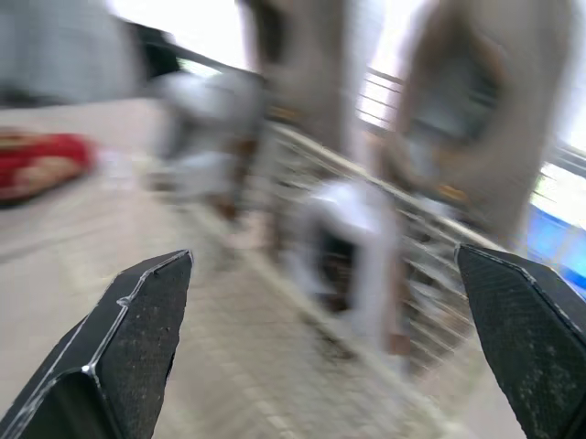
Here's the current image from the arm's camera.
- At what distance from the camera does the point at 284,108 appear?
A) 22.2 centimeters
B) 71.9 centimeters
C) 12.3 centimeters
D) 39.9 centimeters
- A) 22.2 centimeters
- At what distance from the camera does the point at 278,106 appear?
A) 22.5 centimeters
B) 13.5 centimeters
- A) 22.5 centimeters
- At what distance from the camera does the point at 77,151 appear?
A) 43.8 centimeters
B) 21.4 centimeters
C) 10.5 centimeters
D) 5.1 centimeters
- A) 43.8 centimeters
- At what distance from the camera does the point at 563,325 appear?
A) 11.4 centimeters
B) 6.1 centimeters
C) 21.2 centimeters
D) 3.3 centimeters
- B) 6.1 centimeters
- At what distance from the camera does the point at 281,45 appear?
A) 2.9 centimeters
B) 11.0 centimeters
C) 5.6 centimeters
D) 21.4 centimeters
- D) 21.4 centimeters
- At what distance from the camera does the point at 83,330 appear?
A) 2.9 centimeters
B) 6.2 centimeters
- B) 6.2 centimeters
